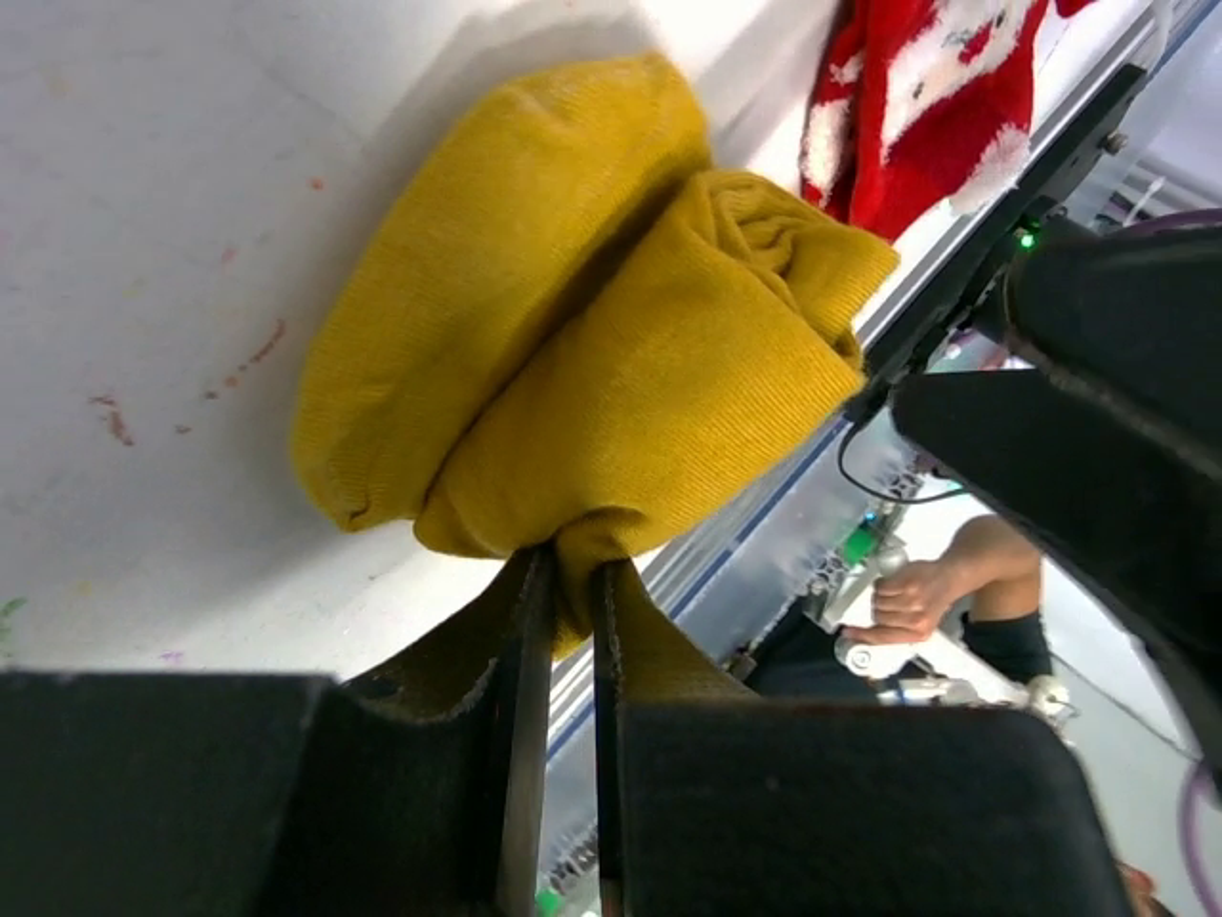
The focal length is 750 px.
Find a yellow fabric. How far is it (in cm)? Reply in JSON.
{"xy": [562, 354], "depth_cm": 12.3}
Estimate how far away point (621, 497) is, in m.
0.121
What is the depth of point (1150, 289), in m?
0.102
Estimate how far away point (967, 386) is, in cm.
16.9
